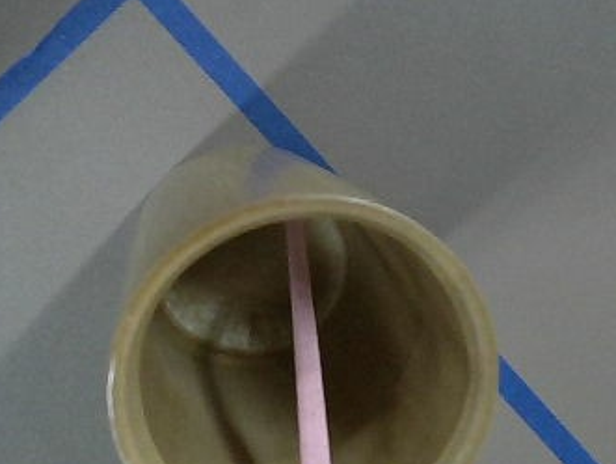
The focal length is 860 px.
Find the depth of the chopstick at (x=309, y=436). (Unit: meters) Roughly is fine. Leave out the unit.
0.18
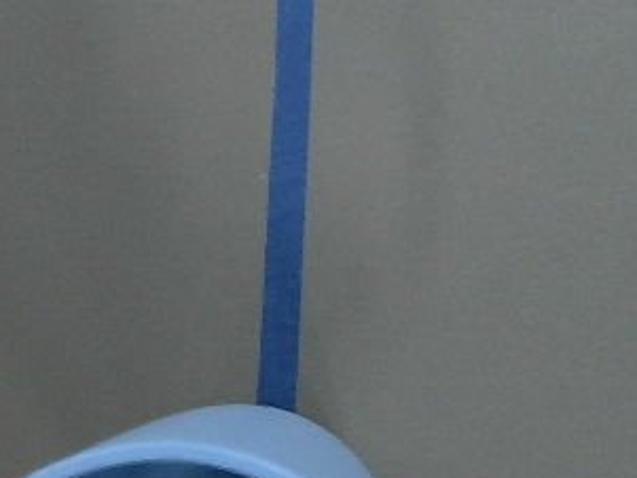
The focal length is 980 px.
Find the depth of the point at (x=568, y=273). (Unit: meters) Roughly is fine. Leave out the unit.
0.26
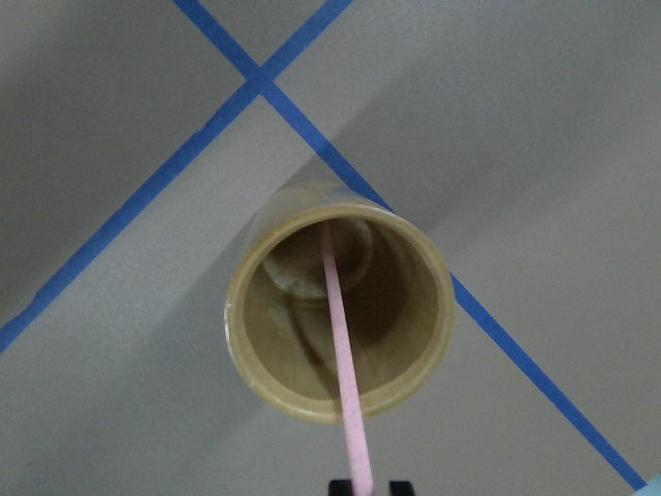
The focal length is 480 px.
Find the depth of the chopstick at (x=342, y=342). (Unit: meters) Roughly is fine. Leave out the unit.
0.18
